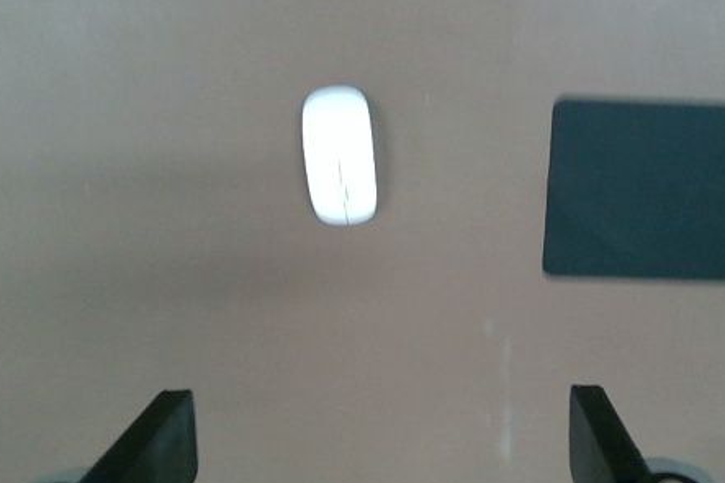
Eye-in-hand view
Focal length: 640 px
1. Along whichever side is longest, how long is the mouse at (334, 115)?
4.8 inches
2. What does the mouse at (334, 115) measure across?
2.3 inches
